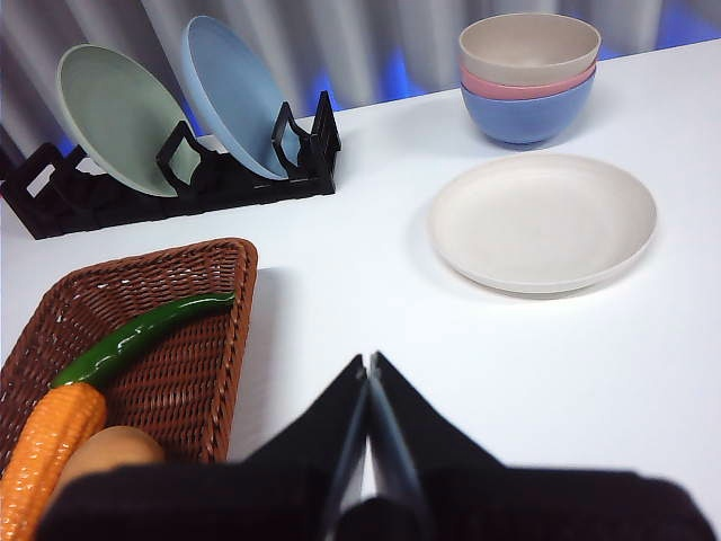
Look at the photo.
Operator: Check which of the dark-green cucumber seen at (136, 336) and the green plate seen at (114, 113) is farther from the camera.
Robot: the green plate
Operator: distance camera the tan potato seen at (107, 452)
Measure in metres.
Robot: 0.309 metres
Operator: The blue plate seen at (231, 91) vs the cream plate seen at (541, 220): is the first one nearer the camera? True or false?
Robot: false
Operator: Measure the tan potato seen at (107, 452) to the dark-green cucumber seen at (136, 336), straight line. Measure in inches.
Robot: 5.4 inches
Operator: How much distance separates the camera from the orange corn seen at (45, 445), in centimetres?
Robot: 32.5 centimetres
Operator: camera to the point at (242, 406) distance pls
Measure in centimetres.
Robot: 40.3 centimetres
